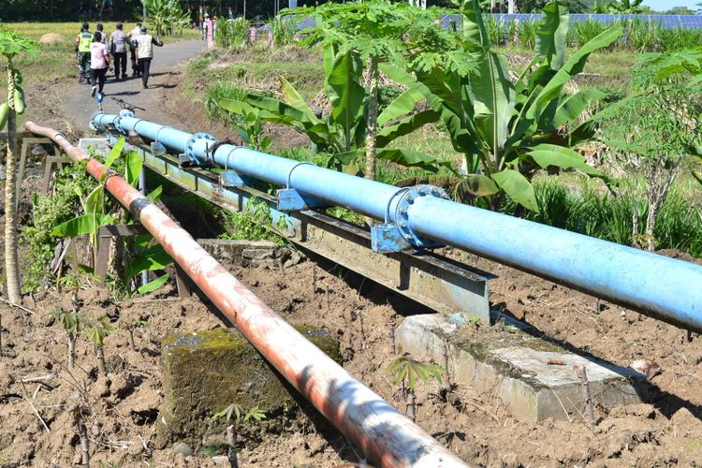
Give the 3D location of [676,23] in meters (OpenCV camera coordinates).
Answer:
(9.89, -6.39, 25.72)

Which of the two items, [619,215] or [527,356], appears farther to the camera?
[619,215]

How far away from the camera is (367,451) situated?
2.41 meters

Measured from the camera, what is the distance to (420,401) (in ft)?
12.4

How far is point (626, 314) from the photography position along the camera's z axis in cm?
493

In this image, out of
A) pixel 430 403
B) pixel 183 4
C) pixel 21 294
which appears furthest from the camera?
pixel 183 4

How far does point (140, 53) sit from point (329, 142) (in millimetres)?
15155

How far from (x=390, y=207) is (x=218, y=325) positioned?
4.11 ft

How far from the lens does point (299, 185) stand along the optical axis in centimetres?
613

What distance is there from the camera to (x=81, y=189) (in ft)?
28.9

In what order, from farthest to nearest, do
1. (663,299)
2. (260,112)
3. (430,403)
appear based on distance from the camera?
(260,112), (430,403), (663,299)

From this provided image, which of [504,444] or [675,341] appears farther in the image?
[675,341]

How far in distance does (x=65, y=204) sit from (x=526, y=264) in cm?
668

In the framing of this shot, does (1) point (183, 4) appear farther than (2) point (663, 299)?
Yes

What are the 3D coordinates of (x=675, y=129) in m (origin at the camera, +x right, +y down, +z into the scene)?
(2.26, -0.73, 5.89)

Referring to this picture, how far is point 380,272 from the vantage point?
5.23 meters

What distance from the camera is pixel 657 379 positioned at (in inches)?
157

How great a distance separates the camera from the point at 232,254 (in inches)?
251

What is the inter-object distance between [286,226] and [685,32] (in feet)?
58.1

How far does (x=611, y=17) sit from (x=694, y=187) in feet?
59.2

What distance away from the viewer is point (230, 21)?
27734mm

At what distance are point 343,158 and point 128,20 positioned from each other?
53.8 m

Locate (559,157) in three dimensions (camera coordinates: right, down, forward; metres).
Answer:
(1.80, -0.66, 7.33)
